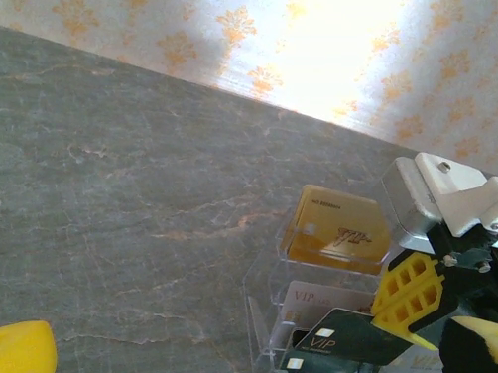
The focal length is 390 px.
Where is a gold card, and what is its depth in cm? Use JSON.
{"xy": [337, 229], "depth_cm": 30.1}
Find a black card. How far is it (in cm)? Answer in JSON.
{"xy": [346, 335], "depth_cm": 26.9}
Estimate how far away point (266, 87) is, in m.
0.627
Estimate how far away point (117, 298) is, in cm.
29.7
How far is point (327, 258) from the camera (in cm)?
30.5
